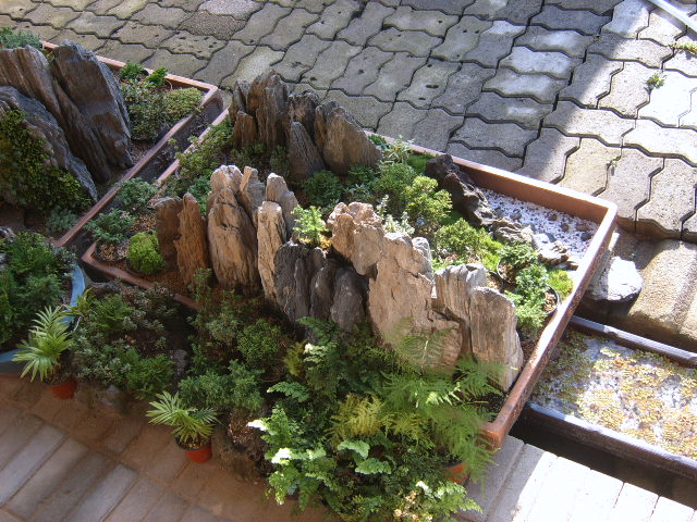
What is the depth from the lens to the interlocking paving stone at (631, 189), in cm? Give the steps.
Edge pixels: (646, 155), (619, 221)
Physical size across the line of sight ≈ 17.9 cm
Size in the image = sqrt((646 - 619)^2 + (221 - 155)^2) = 71 px
Focal length ≈ 900 px
Depth = focal length * physical size / size in the image = 900 * 17.9 / 71 = 226.9 cm
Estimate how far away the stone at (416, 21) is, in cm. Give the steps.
Edge pixels: (389, 16), (451, 26)
Physical size across the line of sight ≈ 20.5 cm
Size in the image = sqrt((451 - 389)^2 + (26 - 16)^2) = 63 px
Depth = focal length * physical size / size in the image = 900 * 20.5 / 63 = 292.9 cm
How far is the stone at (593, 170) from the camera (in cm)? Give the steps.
Edge pixels: (599, 141), (579, 191)
Physical size across the line of sight ≈ 13.9 cm
Size in the image = sqrt((599 - 579)^2 + (191 - 141)^2) = 54 px
Depth = focal length * physical size / size in the image = 900 * 13.9 / 54 = 231.7 cm
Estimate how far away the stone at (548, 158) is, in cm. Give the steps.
Edge pixels: (557, 129), (536, 179)
Physical size across the line of sight ≈ 14.1 cm
Size in the image = sqrt((557 - 536)^2 + (179 - 129)^2) = 54 px
Depth = focal length * physical size / size in the image = 900 * 14.1 / 54 = 235.0 cm
